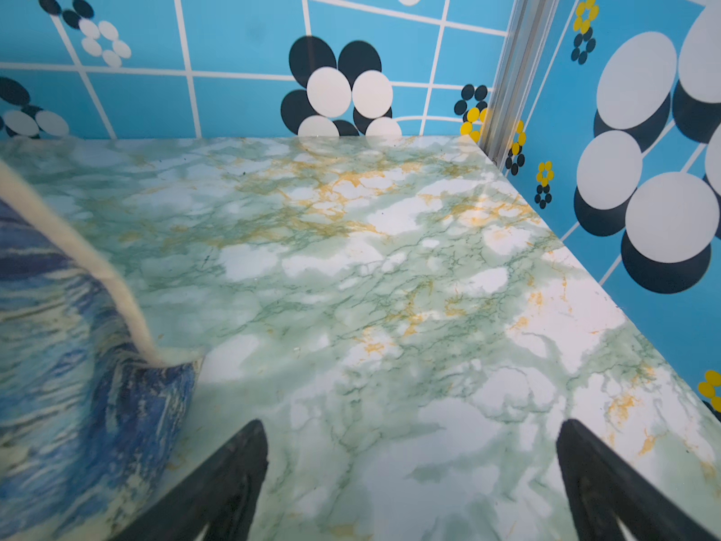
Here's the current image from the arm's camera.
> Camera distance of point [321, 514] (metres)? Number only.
0.16
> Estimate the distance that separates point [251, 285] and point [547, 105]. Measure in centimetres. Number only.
42
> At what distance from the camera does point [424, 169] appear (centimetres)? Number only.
39
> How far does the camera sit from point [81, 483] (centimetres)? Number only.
11
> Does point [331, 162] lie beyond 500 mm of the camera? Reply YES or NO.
NO
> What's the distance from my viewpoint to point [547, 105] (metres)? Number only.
0.38
